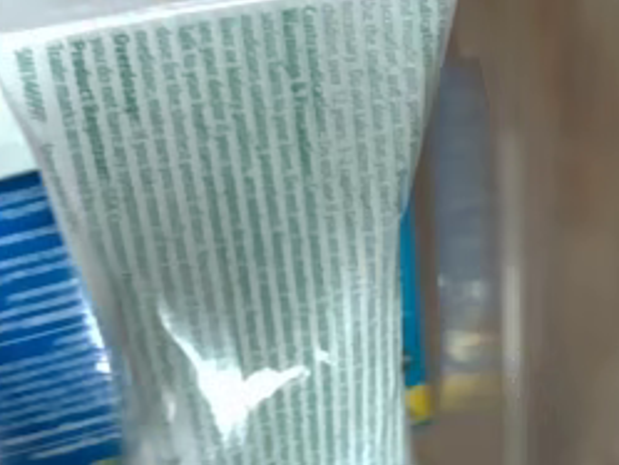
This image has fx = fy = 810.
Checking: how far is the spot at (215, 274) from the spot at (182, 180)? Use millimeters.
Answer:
About 14 mm.
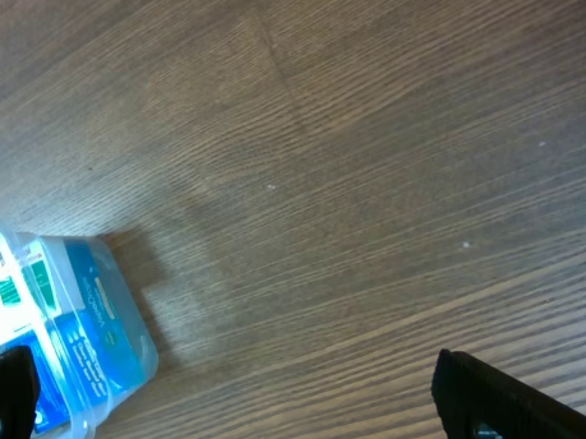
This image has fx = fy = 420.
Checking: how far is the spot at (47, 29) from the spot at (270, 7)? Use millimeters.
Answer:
About 181 mm.
